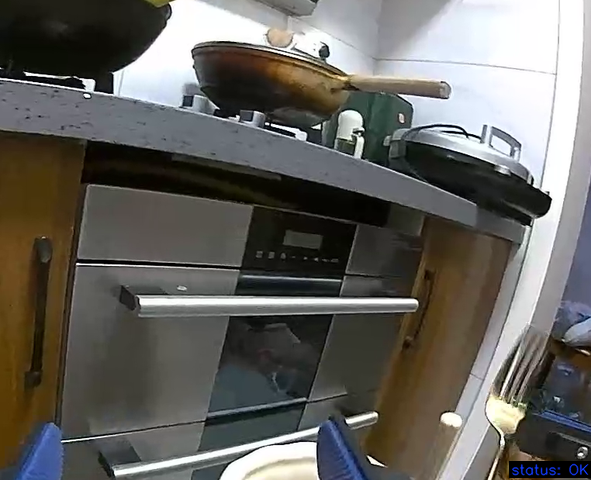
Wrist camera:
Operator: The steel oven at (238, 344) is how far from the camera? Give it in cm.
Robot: 58.7 cm
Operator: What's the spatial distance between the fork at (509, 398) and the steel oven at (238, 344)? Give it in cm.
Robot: 40.3 cm
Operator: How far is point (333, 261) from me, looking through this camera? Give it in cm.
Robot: 66.9 cm
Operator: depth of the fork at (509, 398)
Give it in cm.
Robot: 23.8 cm
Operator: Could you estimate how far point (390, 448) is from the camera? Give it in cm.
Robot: 98.2 cm
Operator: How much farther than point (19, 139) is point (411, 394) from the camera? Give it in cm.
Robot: 59.9 cm
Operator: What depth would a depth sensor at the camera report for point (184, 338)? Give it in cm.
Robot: 52.8 cm
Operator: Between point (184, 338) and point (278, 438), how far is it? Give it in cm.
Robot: 22.5 cm
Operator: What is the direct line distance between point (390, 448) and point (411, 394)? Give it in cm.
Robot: 14.2 cm
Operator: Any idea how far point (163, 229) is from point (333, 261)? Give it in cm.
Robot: 27.1 cm
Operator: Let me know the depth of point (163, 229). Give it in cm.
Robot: 47.6 cm
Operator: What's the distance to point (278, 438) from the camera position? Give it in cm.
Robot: 63.6 cm
